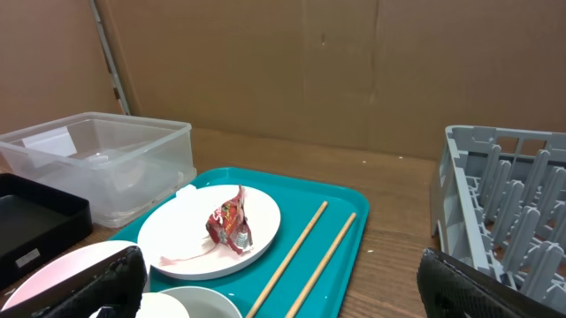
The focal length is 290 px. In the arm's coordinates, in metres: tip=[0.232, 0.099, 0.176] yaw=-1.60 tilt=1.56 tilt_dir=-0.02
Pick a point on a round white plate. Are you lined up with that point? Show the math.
Round white plate: at (177, 234)
Going straight down, the gripper lands: below the picture
Gap right in the picture ≈ -0.151 m
Gap up in the picture ≈ 0.235 m
Picture right, in the arm's axes = (cos(yaw), sin(yaw)) = (cos(-1.60), sin(-1.60)) = (-0.029, -1.000)
Picture up, in the arm's axes = (-sin(yaw), cos(yaw)) = (1.000, -0.029)
Move = gap right × picture right + gap up × picture up = -0.151 × (-0.029, -1.000) + 0.235 × (1.000, -0.029) = (0.239, 0.144) m
Target = tip + move = (0.232, 0.099) + (0.239, 0.144) = (0.471, 0.243) m
Length of the move = √(0.239² + 0.144²) = 0.279 m
Lined up (within 0.02 m)? 0.279 ≥ 0.02, so no
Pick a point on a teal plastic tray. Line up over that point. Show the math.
Teal plastic tray: at (340, 196)
Going straight down, the gripper lands: below the picture
Gap right in the picture ≈ 0.084 m
Gap up in the picture ≈ 0.312 m
Picture right, in the arm's axes = (cos(yaw), sin(yaw)) = (cos(-1.60), sin(-1.60)) = (-0.029, -1.000)
Picture up, in the arm's axes = (-sin(yaw), cos(yaw)) = (1.000, -0.029)
Move = gap right × picture right + gap up × picture up = 0.084 × (-0.029, -1.000) + 0.312 × (1.000, -0.029) = (0.310, -0.093) m
Target = tip + move = (0.232, 0.099) + (0.310, -0.093) = (0.542, 0.006) m
Length of the move = √(0.310² + (-0.093)²) = 0.324 m
Already lined up (within 0.02 m)? 0.324 ≥ 0.02, so no
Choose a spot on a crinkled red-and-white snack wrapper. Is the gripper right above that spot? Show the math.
Crinkled red-and-white snack wrapper: at (228, 220)
Going straight down, the gripper lands: below the picture
Gap right in the picture ≈ -0.072 m
Gap up in the picture ≈ 0.212 m
Picture right, in the arm's axes = (cos(yaw), sin(yaw)) = (cos(-1.60), sin(-1.60)) = (-0.029, -1.000)
Picture up, in the arm's axes = (-sin(yaw), cos(yaw)) = (1.000, -0.029)
Move = gap right × picture right + gap up × picture up = -0.072 × (-0.029, -1.000) + 0.212 × (1.000, -0.029) = (0.214, 0.066) m
Target = tip + move = (0.232, 0.099) + (0.214, 0.066) = (0.446, 0.165) m
Length of the move = √(0.214² + 0.066²) = 0.224 m
Lined up (within 0.02 m)? 0.224 ≥ 0.02, so no
